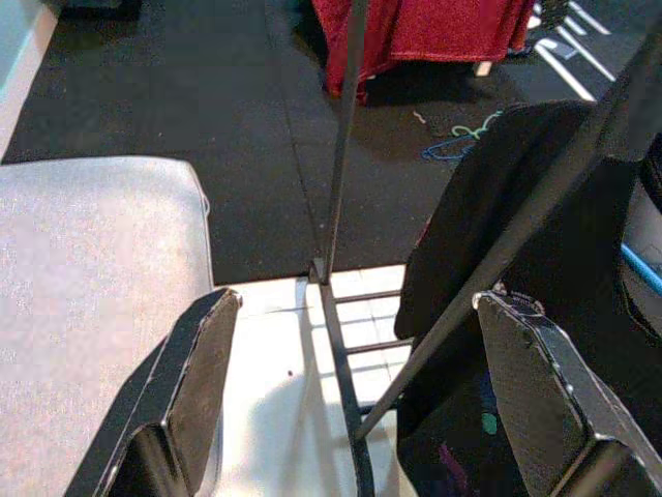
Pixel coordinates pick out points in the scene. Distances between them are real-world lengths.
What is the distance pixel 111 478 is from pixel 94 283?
0.550 m

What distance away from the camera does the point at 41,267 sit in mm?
541

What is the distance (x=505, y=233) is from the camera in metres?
0.262

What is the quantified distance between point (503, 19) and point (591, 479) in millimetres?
1443

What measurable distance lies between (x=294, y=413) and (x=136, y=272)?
17.31 inches

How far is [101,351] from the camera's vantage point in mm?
485

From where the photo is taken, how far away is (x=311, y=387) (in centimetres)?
86.3

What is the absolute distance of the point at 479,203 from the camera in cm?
32.9

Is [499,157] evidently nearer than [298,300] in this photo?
Yes

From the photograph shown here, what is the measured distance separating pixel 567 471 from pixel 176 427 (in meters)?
0.068

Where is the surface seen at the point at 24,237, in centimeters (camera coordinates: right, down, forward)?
(-41.8, -1.3, 56.7)

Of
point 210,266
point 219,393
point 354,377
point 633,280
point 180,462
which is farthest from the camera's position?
point 354,377

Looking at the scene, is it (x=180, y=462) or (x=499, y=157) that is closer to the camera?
(x=180, y=462)

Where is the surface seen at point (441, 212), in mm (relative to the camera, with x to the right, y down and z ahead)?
(97, -31, 383)

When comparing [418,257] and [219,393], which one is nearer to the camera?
[219,393]

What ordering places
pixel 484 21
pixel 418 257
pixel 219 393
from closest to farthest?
pixel 219 393
pixel 418 257
pixel 484 21

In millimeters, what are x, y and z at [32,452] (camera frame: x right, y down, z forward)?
(-297, 202, 416)

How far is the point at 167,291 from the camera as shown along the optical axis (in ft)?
1.793

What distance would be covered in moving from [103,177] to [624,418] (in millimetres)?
734

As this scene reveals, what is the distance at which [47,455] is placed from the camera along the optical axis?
41.7cm

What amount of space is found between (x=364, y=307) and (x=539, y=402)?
91.8 centimetres

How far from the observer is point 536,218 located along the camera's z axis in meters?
0.233

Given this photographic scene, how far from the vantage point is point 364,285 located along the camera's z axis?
1.031m
